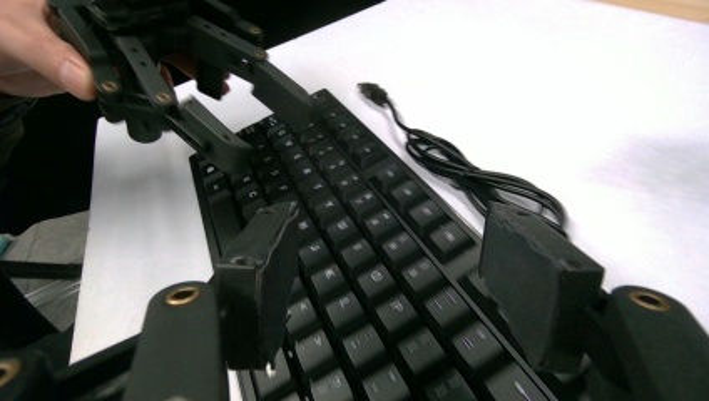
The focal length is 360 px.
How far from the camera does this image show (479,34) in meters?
0.36

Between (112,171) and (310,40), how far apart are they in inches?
10.51

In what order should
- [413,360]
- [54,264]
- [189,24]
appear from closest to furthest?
[413,360], [189,24], [54,264]

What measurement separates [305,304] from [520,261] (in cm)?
11.3

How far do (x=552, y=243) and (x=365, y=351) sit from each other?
9.6cm

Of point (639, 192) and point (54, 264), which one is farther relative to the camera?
point (54, 264)

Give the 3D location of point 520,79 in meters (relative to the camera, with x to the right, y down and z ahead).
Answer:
(0.133, -0.097, 0.289)

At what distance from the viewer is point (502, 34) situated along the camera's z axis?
34.8cm

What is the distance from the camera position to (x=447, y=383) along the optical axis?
13.2cm

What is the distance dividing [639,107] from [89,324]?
0.37m

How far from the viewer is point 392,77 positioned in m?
0.34

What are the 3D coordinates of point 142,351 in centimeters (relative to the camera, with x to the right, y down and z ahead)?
(-3.1, 2.2, 5.3)

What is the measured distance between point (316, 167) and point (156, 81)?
10.4 cm

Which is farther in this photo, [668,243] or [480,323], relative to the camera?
[668,243]

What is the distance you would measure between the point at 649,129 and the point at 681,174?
0.04 metres

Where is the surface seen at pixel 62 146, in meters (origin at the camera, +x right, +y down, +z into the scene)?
(-0.841, -0.157, 1.041)

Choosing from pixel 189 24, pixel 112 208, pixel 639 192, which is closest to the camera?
pixel 639 192

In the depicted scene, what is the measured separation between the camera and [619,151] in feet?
0.70

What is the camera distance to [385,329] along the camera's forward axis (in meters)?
0.15

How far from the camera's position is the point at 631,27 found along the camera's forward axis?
0.30m

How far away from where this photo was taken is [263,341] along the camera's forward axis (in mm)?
71

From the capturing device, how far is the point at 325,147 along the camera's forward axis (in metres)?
0.25

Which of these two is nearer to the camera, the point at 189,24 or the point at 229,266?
the point at 229,266
